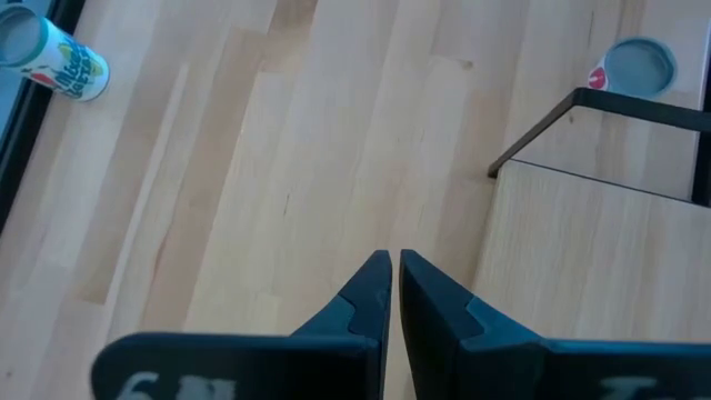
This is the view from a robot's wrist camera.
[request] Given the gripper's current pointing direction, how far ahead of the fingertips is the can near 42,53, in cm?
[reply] About 28.1 centimeters, forward only.
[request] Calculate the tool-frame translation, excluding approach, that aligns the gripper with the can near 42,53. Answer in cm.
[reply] It's 32.2 centimeters left and 7.4 centimeters up.
